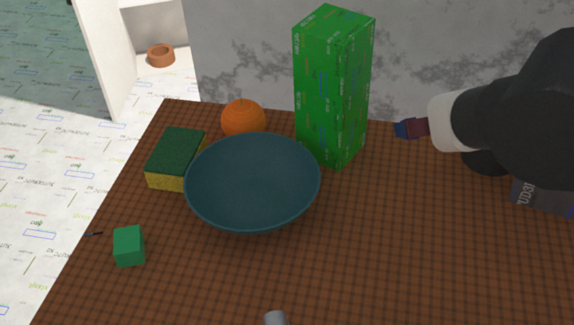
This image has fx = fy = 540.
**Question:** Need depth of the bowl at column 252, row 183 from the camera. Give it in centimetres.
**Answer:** 70.9 cm

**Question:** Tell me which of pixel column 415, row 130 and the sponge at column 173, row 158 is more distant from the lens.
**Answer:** the sponge at column 173, row 158

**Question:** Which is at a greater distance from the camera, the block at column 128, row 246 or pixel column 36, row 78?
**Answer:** pixel column 36, row 78

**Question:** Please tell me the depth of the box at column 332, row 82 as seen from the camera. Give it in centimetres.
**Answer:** 62.8 cm

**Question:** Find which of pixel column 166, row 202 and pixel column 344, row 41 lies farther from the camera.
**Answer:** pixel column 166, row 202

